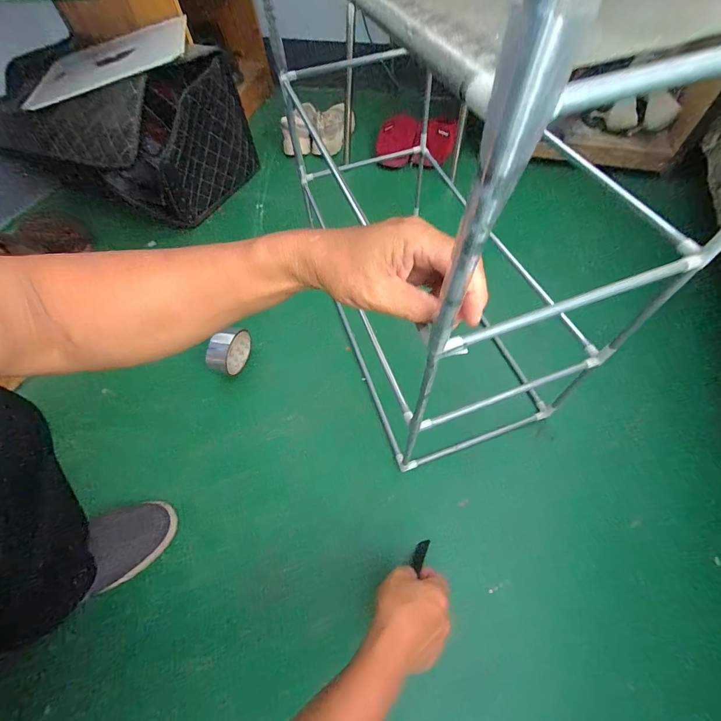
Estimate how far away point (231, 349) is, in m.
0.66
